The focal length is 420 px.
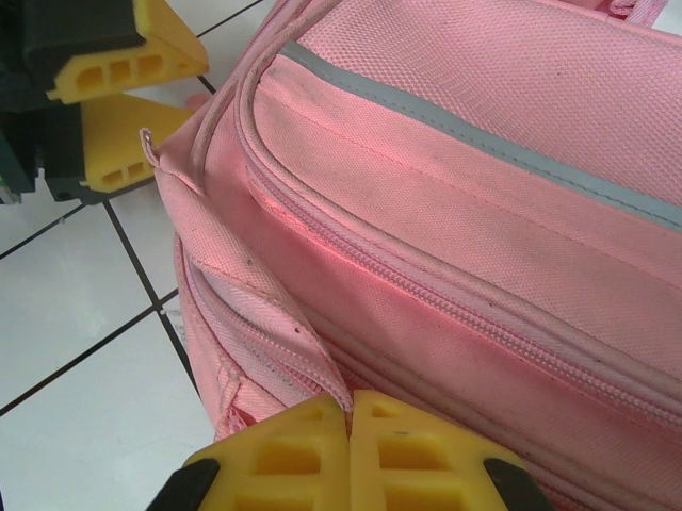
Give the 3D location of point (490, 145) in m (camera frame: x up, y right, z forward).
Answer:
(0.041, 0.053, 0.148)

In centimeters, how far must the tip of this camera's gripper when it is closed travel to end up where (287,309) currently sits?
2.9

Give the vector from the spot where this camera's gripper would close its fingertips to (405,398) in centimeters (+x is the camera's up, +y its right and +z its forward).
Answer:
(-0.4, 1.6, 2.3)

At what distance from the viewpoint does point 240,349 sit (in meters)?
0.114

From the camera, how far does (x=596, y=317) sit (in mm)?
116

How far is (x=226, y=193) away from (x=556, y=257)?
11.2 cm

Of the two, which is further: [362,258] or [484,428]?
[362,258]

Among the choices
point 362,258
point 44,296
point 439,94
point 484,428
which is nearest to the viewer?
point 484,428

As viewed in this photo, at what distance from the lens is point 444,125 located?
15.1cm

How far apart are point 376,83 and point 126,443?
19.0cm

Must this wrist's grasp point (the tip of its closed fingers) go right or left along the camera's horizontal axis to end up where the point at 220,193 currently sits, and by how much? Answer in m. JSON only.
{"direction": "left", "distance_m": 0.045}

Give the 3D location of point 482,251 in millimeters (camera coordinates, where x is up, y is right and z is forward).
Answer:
(3, 43, 128)

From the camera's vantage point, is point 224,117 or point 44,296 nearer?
point 224,117

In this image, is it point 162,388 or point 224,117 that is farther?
point 162,388

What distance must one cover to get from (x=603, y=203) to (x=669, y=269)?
0.090 ft

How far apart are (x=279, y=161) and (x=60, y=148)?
0.397 feet

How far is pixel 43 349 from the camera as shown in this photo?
222mm

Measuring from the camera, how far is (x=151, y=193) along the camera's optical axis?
10.32 inches

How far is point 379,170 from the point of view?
0.484 ft

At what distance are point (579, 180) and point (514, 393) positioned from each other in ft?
0.251

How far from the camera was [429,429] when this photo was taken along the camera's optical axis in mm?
72

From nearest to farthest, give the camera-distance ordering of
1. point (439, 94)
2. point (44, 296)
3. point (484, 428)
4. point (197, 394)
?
point (484, 428), point (439, 94), point (197, 394), point (44, 296)

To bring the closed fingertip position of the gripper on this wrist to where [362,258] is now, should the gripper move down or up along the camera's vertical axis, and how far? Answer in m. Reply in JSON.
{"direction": "up", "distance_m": 0.035}

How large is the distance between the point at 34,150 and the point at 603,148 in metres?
0.235

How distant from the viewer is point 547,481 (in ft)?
0.342

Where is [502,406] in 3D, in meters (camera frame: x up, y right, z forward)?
(-0.039, 0.043, 0.112)

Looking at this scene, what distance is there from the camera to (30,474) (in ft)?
0.628
